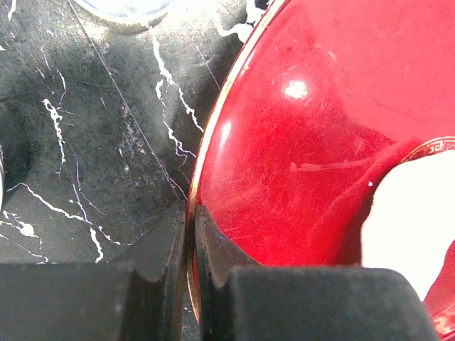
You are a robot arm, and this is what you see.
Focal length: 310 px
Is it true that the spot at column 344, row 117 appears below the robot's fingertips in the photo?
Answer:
No.
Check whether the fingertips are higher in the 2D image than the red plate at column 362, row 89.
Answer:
No.
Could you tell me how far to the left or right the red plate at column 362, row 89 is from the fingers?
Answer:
Estimate: 8.3 cm to the right.
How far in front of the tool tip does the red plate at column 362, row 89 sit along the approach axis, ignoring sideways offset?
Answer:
Roughly 4.2 cm.
